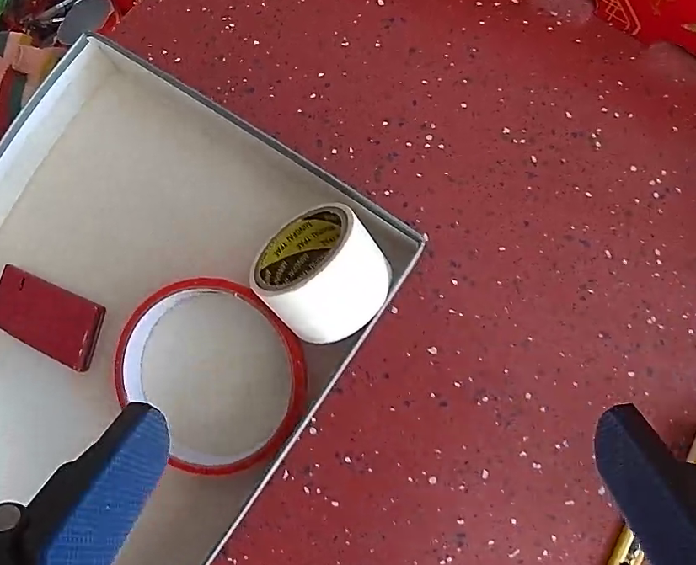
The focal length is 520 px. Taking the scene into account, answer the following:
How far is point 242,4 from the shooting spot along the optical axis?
26.4 cm

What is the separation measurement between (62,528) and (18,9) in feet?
2.102

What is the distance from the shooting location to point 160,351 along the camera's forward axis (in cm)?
23.4

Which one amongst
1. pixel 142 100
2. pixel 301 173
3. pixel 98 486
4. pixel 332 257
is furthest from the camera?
pixel 142 100

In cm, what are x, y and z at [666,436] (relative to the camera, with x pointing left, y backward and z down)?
(-15.8, -21.8, 8.0)

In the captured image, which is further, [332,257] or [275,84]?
[275,84]

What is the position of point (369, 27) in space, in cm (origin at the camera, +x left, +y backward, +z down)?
(-1.0, -25.6, -13.7)

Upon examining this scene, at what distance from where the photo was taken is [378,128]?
0.248m

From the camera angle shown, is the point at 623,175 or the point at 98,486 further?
the point at 623,175

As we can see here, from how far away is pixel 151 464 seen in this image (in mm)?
107

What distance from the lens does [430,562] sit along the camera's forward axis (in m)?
0.220

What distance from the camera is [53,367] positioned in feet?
0.773

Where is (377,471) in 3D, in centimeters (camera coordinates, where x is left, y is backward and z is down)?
(-1.3, -22.6, 8.7)

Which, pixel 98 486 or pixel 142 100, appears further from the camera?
pixel 142 100

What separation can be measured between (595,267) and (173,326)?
0.204 metres

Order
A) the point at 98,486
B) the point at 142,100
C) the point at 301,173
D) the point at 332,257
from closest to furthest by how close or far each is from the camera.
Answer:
the point at 98,486
the point at 332,257
the point at 301,173
the point at 142,100

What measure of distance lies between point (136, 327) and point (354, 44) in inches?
7.06

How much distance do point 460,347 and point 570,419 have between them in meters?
0.065

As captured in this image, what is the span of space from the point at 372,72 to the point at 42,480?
0.912ft

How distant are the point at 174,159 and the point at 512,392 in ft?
0.654

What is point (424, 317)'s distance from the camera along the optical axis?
235 mm

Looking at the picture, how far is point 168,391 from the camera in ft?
0.760

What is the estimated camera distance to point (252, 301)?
21.4cm
